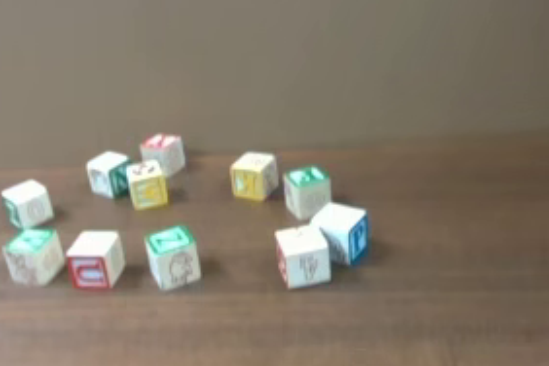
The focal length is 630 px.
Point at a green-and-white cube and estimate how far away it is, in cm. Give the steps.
Position in the image: (170, 242)
Edges: (167, 228), (178, 285)
Size in the image = √((178 - 167)² + (285 - 228)²) = 58 px
True size ≈ 4.1 cm
Distance from the camera = focal length · true size / size in the image = 630 · 4.1 / 58 = 44.5 cm
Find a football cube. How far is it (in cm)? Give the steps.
Position in the image: (300, 240)
Edges: (299, 228), (307, 284)
Size in the image = √((307 - 299)² + (284 - 228)²) = 57 px
True size ≈ 3.8 cm
Distance from the camera = focal length · true size / size in the image = 630 · 3.8 / 57 = 42.0 cm
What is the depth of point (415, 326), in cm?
37.9
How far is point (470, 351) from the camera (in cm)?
35.5
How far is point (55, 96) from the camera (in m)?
0.635
